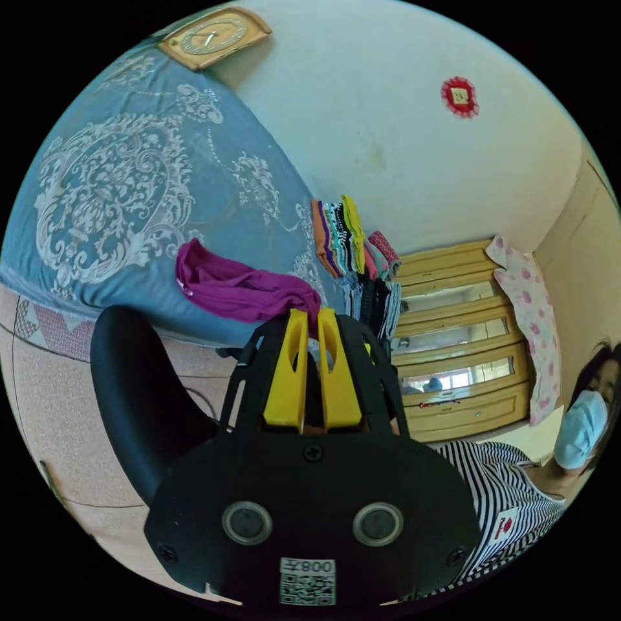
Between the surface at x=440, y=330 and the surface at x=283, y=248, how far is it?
204.3 cm.
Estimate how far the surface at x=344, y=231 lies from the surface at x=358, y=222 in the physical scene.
13.0 cm.
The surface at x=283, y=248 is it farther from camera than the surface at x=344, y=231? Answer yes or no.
No.
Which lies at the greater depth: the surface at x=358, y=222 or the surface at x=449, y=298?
The surface at x=449, y=298.
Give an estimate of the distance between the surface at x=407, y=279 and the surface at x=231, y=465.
250.2 cm.
